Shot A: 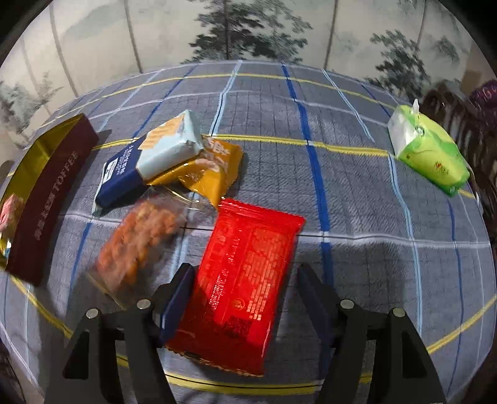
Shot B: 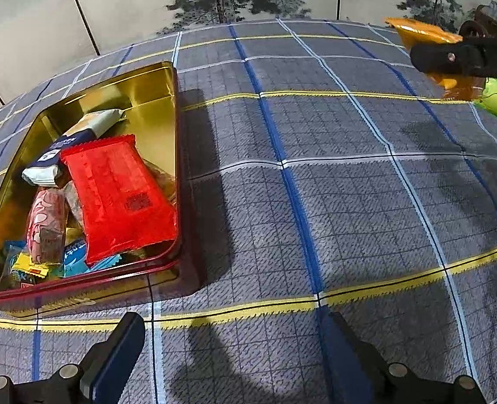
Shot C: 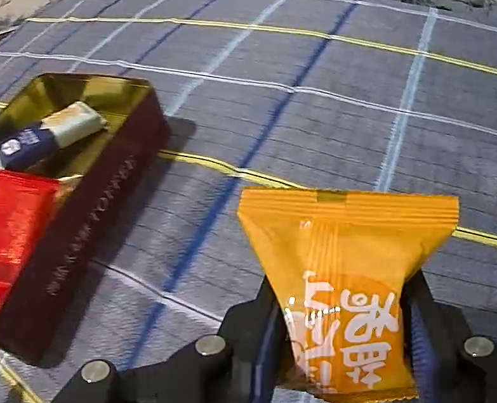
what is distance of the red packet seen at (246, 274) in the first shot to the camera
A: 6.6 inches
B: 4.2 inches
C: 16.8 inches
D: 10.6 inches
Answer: B
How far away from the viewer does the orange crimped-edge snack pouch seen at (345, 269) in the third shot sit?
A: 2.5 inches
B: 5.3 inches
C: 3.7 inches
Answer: C
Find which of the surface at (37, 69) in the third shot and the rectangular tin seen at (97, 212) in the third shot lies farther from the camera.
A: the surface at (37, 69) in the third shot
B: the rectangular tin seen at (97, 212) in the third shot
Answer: A
